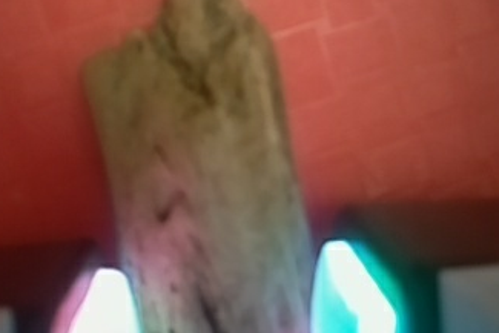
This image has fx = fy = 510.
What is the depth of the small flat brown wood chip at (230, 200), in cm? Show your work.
Actual span ≈ 2.0 cm
Edge pixels: (116, 219), (299, 190)
Span in pixels = √((299 − 116)² + (219 − 190)²) = 185 px
Distance = focal length × actual span ÷ span in pixels = 510 × 2.0 ÷ 185 = 5.5 cm
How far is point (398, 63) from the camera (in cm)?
6.5
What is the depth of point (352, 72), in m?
0.07
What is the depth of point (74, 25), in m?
0.06
